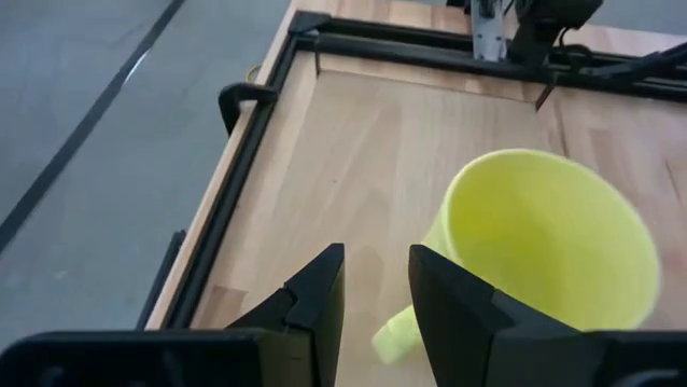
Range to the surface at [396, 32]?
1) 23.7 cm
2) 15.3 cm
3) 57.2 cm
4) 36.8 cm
3
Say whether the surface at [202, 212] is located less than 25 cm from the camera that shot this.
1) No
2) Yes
1
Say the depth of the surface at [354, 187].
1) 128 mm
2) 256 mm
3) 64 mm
2
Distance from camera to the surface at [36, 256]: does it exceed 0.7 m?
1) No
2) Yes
2
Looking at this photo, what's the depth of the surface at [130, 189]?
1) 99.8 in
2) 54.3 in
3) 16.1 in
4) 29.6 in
2
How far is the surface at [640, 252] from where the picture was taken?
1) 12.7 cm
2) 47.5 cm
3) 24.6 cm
1
